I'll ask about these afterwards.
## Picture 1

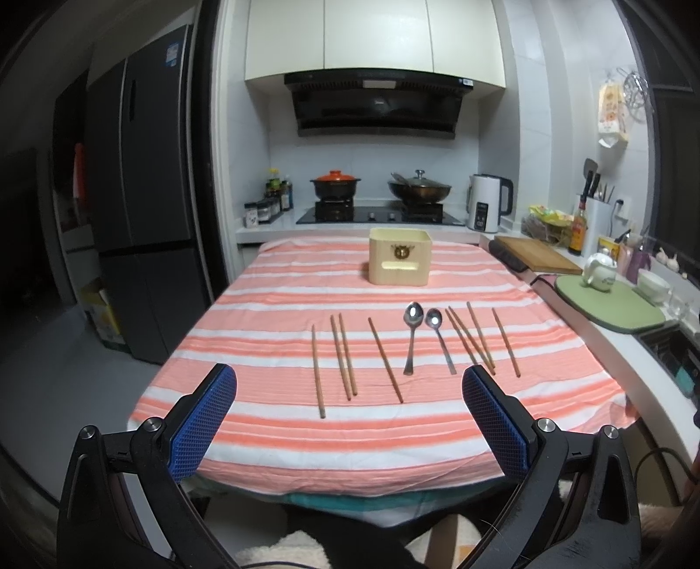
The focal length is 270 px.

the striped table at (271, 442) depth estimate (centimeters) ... 29.4
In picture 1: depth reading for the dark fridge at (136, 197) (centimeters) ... 93.5
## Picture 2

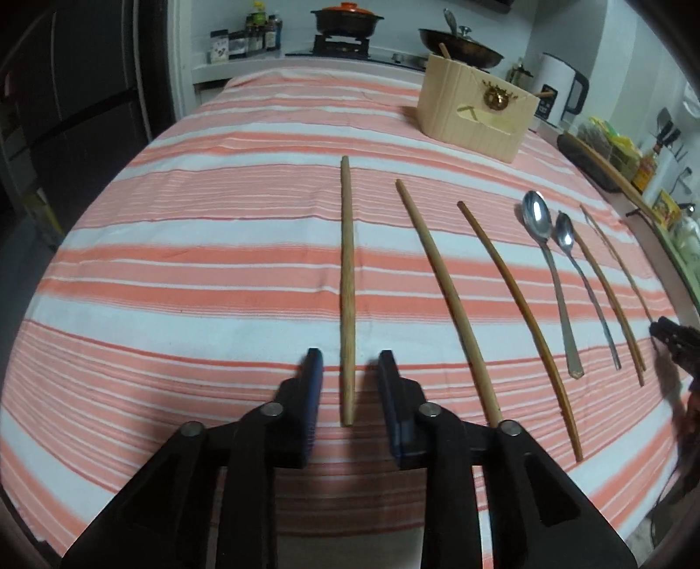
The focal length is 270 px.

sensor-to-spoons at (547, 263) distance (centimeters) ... 19.7
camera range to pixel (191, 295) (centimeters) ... 13.8
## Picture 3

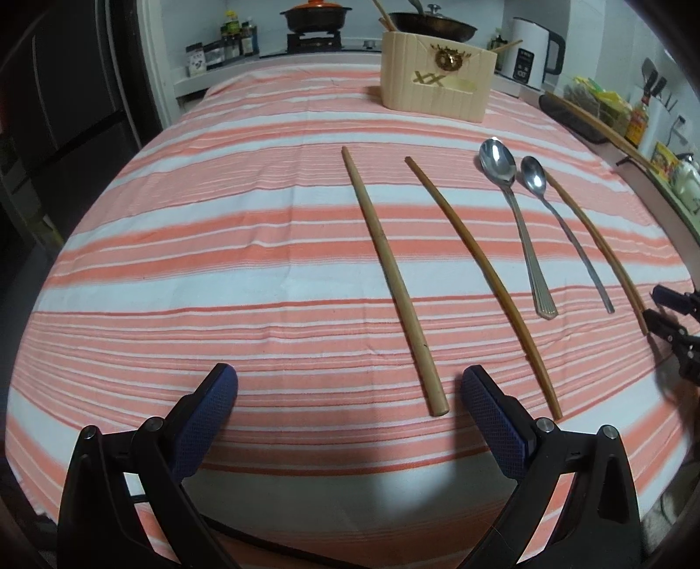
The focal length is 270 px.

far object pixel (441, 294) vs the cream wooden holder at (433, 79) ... cream wooden holder at (433, 79)
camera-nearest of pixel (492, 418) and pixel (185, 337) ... pixel (492, 418)
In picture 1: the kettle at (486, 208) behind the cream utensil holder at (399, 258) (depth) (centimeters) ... 29.4
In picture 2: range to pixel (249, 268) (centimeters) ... 15.4
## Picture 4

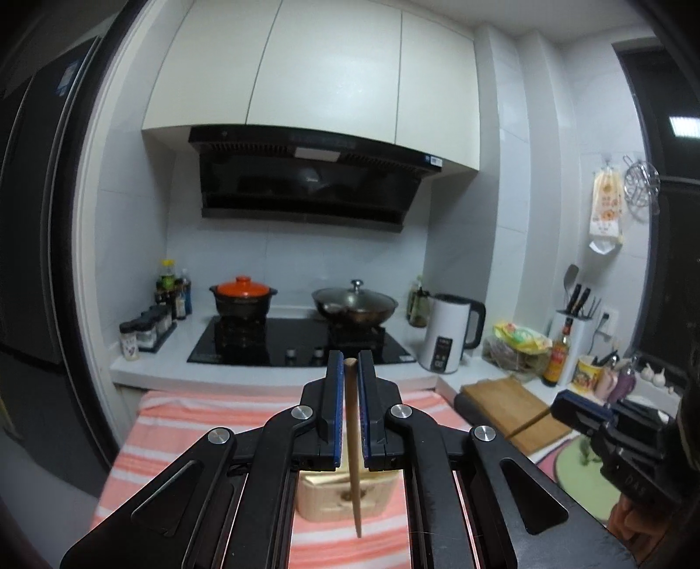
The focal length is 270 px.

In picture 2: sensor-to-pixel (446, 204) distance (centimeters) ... 22.3
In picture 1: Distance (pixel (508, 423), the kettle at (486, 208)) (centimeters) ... 110.0
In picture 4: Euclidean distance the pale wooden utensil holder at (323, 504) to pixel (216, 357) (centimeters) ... 57.7
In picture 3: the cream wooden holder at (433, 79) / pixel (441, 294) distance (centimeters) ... 32.7
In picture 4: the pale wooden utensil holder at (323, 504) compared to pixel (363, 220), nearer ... pale wooden utensil holder at (323, 504)
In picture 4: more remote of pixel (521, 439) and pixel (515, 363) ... pixel (515, 363)
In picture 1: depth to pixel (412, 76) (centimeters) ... 91.1
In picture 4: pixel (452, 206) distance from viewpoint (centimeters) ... 111.5
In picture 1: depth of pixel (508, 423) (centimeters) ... 6.7
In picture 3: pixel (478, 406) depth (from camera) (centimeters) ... 8.9
